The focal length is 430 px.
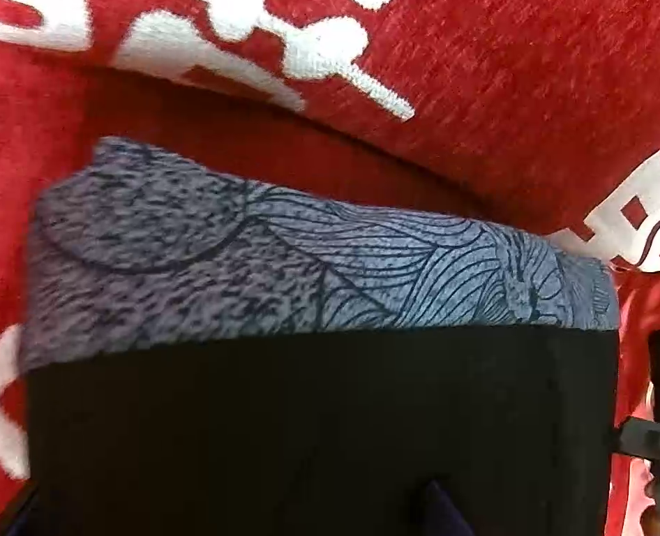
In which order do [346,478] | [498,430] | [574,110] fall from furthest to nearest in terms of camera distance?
[574,110], [498,430], [346,478]

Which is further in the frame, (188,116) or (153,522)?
(188,116)

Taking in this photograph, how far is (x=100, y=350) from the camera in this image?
8.9 cm

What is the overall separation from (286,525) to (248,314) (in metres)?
0.05

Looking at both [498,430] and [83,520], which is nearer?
[83,520]

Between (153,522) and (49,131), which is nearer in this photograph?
(153,522)

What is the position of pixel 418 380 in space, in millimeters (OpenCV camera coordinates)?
(26, 32, 121)

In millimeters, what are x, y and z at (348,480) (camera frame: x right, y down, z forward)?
(6, 54, 102)

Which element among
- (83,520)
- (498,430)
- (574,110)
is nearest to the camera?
(83,520)

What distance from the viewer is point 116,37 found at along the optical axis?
113 mm

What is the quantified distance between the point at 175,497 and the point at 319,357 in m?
0.05

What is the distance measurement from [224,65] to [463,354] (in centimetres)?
12.3

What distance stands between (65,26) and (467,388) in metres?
0.17

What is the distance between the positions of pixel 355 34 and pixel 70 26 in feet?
0.30

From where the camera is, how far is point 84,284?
0.302 feet

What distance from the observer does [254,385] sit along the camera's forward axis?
0.10 m

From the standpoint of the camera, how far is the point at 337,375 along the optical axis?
11.0 centimetres

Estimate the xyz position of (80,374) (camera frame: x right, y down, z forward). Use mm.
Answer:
(-58, 24, 86)

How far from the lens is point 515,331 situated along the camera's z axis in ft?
0.49

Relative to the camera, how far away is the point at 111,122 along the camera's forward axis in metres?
0.14

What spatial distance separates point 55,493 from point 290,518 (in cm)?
5.9

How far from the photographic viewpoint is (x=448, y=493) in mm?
97

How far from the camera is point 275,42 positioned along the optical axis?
12.7 centimetres
